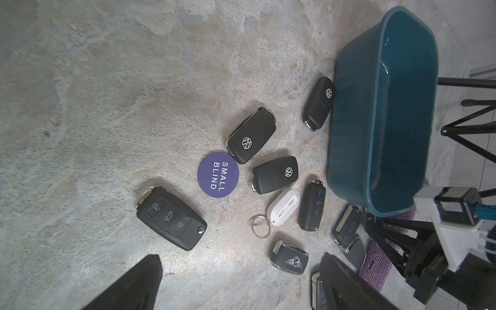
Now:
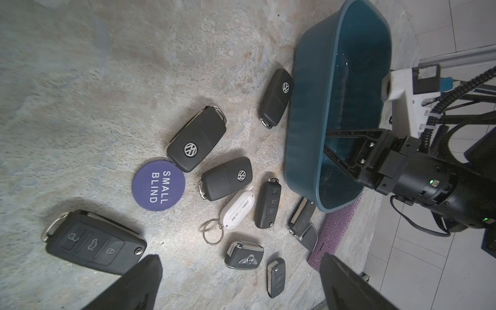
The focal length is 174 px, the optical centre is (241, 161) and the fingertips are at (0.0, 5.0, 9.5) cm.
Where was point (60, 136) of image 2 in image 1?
[154, 126]
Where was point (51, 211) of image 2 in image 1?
[140, 186]
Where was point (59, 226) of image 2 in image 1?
[146, 197]
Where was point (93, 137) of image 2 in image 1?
[175, 129]
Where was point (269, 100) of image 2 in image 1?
[314, 104]
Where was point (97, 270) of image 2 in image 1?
[168, 242]
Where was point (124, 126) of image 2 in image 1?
[196, 122]
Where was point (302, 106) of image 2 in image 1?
[345, 110]
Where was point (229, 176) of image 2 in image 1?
[278, 171]
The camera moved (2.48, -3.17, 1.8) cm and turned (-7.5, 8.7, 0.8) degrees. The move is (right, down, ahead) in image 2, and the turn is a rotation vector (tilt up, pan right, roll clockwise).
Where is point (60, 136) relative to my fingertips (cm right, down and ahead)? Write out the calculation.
In image 1: (154, 126)
Lens distortion: small
Without the rotation = (154, 126) rotated by (7.5, -8.7, -0.8) degrees = (113, 98)
Shift in x = 113 - 60 = 53 px
Pixels from centre = 113 - 241 = -128 px
Depth = (focal length · move right - pixels from centre · move ahead) / shift = (174 · 2.48 - (-128) · 1.8) / 53 = (431.52 - (-230.4)) / 53 = 661.92 / 53 = 12.5 cm
Right of the camera = (x - centre x) · depth / focal length = (60 - 241) · 12.5 / 174 = -13.0 cm
Down from the camera = (y - centre y) · depth / focal length = (136 - 161) · 12.5 / 174 = -1.8 cm
From the fingertips = (right, down, depth) - fingertips = (-13.0, -1.8, 12.5) - (0.0, 5.0, 9.5) = (-13.0, -6.8, 3.0) cm
Between the fingers? no
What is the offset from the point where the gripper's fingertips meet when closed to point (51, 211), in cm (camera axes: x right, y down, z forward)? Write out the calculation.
In image 1: (140, 186)
Lens distortion: small
Without the rotation = (140, 186) rotated by (7.5, -8.7, -0.8) degrees = (103, 166)
Shift in x = 103 - 51 = 52 px
Pixels from centre = 103 - 241 = -138 px
Depth = (focal length · move right - pixels from centre · move ahead) / shift = (174 · 2.48 - (-138) · 1.8) / 52 = (431.52 - (-248.4)) / 52 = 679.92 / 52 = 13.1 cm
Right of the camera ≈ -14.5 cm
Down from the camera ≈ 3.5 cm
From the fingertips = (right, down, depth) - fingertips = (-14.5, 3.5, 13.1) - (0.0, 5.0, 9.5) = (-14.5, -1.5, 3.6) cm
Between the fingers? no
